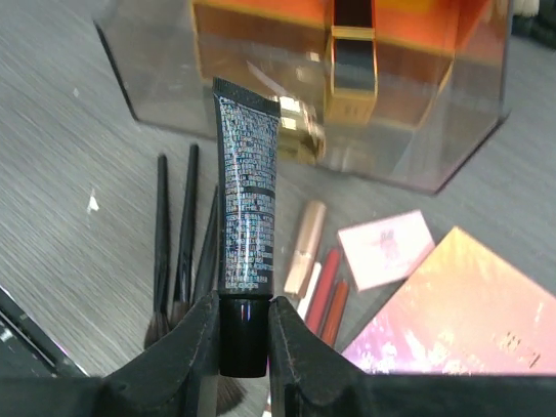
[request] If a gradient fades the image to black at its top edge, which of the small pink card at column 388, row 245 or the shiny pink palette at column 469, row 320 would be dimmed more?
[reply] The small pink card
[request] Which side of the photo, bottom or top, should a crop start from so that the small pink card at column 388, row 245 disappears before the shiny pink palette?
[reply] Top
[request] To set a cup down as far from the shiny pink palette as possible, which side of the image should it go on, right or left?
[reply] Left
